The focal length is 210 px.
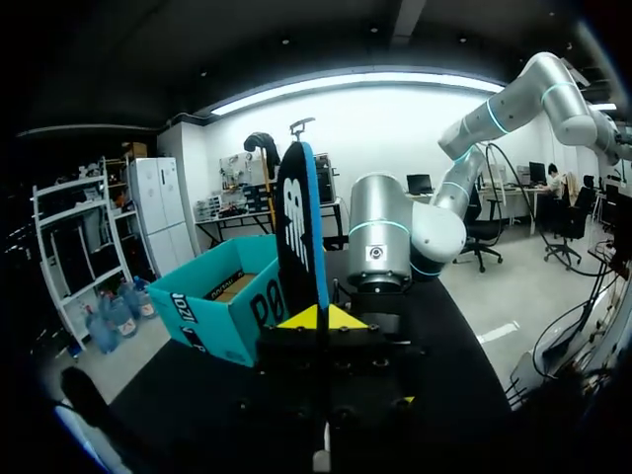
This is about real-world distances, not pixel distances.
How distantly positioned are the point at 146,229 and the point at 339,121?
3102 mm

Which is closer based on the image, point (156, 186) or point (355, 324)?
point (355, 324)

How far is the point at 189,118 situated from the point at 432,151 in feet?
13.000

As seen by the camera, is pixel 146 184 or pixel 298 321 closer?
pixel 298 321

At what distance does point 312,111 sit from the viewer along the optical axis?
2731 mm

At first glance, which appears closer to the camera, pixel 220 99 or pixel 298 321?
pixel 298 321

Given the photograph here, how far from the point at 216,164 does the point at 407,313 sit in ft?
12.270

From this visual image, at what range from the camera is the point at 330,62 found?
2.240m

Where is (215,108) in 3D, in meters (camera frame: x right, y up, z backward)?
(-1.623, 1.931, -2.510)

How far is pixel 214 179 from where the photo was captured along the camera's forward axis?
330.8 cm

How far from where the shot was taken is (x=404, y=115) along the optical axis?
251.3cm

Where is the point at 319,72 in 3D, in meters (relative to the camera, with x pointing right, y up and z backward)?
(-0.012, 2.254, -2.301)

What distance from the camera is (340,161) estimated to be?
112.68 inches

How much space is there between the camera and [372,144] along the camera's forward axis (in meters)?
2.716

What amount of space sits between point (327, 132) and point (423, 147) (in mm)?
1423

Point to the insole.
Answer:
(298, 222)

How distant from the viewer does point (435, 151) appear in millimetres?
2559

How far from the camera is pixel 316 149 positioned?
2876mm
